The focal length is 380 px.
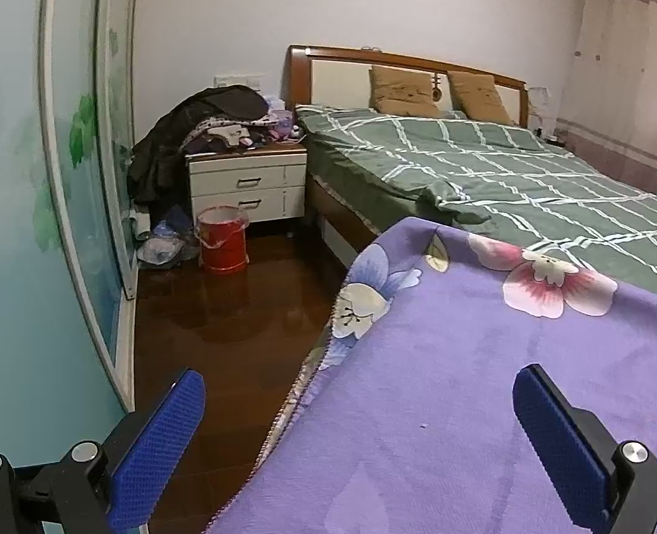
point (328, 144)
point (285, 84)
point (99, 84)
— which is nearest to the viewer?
point (99, 84)

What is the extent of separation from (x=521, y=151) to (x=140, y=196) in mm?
2226

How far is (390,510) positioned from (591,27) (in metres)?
3.89

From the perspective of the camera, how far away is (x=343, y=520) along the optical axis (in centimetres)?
15.5

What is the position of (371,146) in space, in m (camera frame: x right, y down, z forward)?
(0.185, -0.535, 1.633)

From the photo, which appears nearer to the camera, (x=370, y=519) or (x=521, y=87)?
(x=370, y=519)

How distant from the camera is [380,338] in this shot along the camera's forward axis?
0.28m

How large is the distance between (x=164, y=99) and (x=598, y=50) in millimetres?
3460

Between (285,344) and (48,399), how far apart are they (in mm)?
978

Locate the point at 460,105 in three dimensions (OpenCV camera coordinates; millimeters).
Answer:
(886, -1108, 2325)

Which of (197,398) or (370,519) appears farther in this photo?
(370,519)

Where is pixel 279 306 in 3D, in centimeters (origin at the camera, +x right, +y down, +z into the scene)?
(-20.6, 16.3, 157.4)

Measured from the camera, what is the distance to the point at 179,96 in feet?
6.22

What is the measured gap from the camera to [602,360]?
0.26 metres

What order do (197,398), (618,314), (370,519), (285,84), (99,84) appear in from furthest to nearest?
(285,84) > (99,84) > (618,314) > (370,519) > (197,398)

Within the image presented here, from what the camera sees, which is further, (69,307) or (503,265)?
(69,307)

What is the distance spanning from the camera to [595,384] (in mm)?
231

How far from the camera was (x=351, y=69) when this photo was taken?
6.814 feet

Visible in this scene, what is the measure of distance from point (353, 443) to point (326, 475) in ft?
0.09

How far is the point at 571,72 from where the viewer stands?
2652 mm

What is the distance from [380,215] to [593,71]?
9.355 feet

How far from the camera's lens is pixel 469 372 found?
9.84 inches

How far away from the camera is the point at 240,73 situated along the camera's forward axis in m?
1.95
